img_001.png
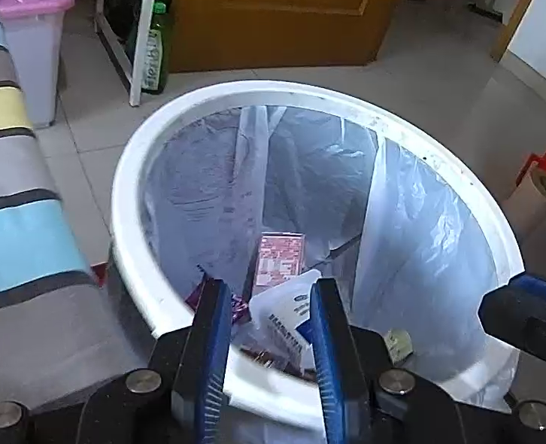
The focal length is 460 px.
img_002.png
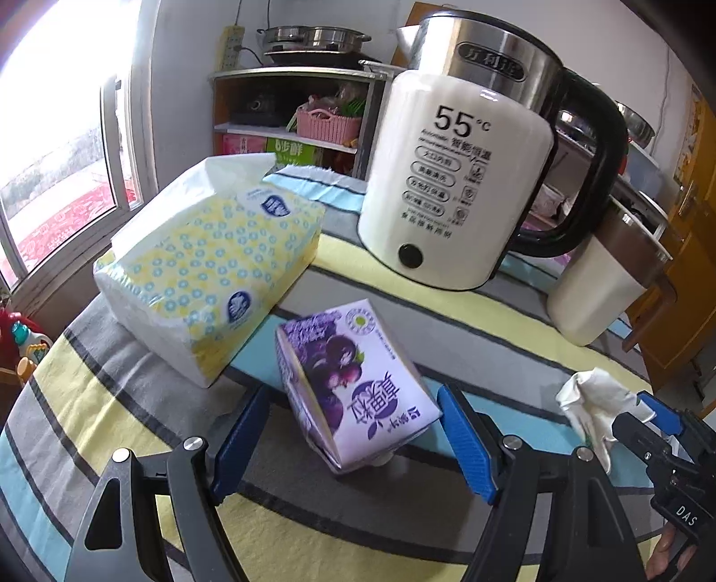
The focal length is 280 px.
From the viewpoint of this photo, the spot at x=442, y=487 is 0.116 m away.
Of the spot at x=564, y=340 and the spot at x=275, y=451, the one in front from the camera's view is the spot at x=275, y=451.
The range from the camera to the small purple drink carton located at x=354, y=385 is 0.110 m.
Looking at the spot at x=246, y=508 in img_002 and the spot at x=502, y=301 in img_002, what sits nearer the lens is the spot at x=246, y=508 in img_002.
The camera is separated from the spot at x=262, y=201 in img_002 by 0.155 m.
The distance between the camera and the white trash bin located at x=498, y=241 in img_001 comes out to 0.273 m.
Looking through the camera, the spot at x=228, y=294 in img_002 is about 0.118 m away.
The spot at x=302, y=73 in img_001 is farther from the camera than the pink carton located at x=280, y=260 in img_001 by 1.066 m.
